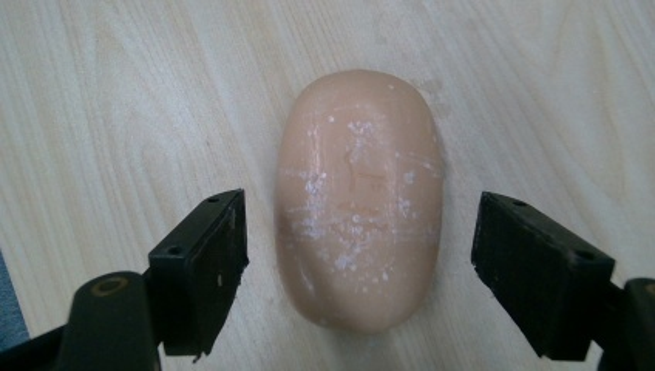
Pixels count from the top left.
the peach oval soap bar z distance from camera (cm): 10.8
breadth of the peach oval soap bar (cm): 5.6
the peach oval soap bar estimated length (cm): 8.8
